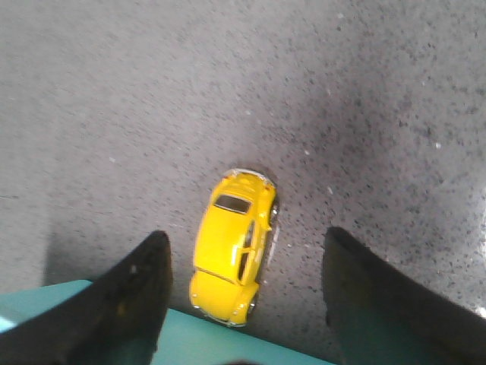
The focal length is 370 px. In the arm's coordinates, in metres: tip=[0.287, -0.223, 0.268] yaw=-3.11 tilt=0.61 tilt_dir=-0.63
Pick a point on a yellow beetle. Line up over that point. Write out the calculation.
Yellow beetle: pixel (240, 216)
Where the gripper would land: (344, 221)
Error right in the picture ≈ -0.059 m
Error up in the picture ≈ 0.002 m
Picture right, in the arm's axes = (cos(yaw), sin(yaw)) = (cos(-3.11), sin(-3.11)) = (-1.000, -0.032)
Picture up, in the arm's axes = (-sin(yaw), cos(yaw)) = (0.032, -1.000)
Move = error right * picture right + error up * picture up = -0.059 * (-1.000, -0.032) + 0.002 * (0.032, -1.000) = (0.059, 0.000) m
New position = tip + move = (0.287, -0.223) + (0.059, 0.000) = (0.346, -0.223) m
Length of the move = sqrt(0.059^2 + 0.000^2) = 0.059 m
Lined up before moving (within 0.02 m)? 0.059 >= 0.02, so no
